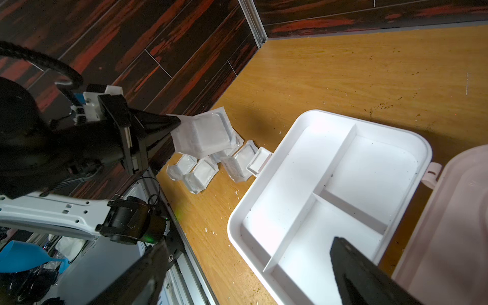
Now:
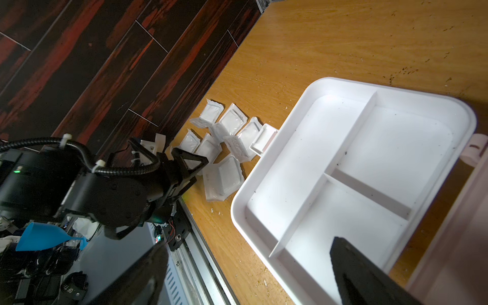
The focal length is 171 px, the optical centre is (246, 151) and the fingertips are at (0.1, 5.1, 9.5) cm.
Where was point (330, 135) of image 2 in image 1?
[318, 159]
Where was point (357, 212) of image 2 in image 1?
[342, 228]
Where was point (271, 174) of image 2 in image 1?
[265, 194]
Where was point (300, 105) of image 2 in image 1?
[292, 131]
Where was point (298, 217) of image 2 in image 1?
[289, 233]
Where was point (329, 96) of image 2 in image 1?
[317, 125]
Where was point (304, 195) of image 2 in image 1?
[295, 213]
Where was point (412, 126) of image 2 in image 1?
[385, 154]
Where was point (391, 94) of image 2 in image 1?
[368, 127]
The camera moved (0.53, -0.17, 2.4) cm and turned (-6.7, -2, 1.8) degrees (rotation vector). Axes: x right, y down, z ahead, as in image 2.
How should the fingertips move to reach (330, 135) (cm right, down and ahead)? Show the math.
In image 1: (318, 159)
Lens distortion: small
Without the rotation = (318, 159) rotated by (6.7, 2, -1.8) degrees = (325, 137)
Shift in x = 325 - 330 = -5 px, too small to triangulate
Estimated depth: about 21.1 cm
Right of the camera = (x - centre x) * depth / focal length = (330 - 246) * 21.1 / 171 = 10.4 cm
Down from the camera = (y - centre y) * depth / focal length = (135 - 151) * 21.1 / 171 = -2.0 cm
Offset = (right, down, depth) - fingertips = (10.4, -2.0, 21.1) - (0.1, 5.1, 9.5) = (10.3, -7.1, 11.6) cm
Would the fingertips close on that exact spot? no
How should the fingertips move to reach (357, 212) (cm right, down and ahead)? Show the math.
In image 1: (342, 228)
Lens distortion: small
Without the rotation = (342, 228) rotated by (6.7, 2, -1.8) degrees = (348, 203)
Shift in x = 348 - 357 = -9 px, too small to triangulate
Estimated depth: about 16.5 cm
Right of the camera: about 10.7 cm
Down from the camera: about 5.5 cm
Offset = (right, down, depth) - fingertips = (10.7, 5.5, 16.5) - (0.1, 5.1, 9.5) = (10.6, 0.4, 7.0) cm
Would the fingertips close on that exact spot? no
